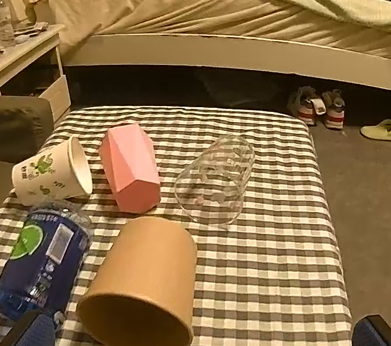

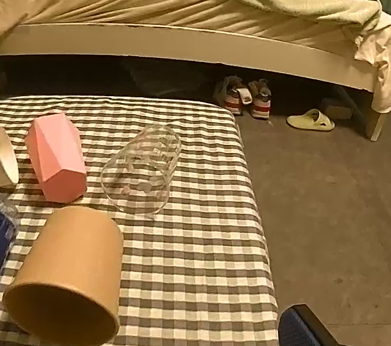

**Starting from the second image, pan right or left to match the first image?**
left

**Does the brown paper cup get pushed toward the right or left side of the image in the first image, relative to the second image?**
right

